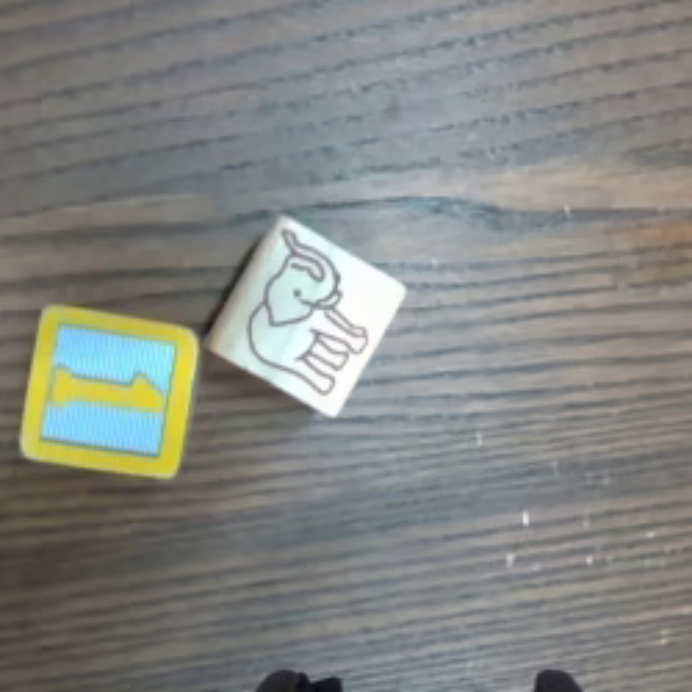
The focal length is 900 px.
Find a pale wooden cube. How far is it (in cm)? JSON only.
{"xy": [314, 303], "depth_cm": 17.7}
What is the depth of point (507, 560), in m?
0.218
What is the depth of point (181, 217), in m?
0.201
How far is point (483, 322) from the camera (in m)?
0.214
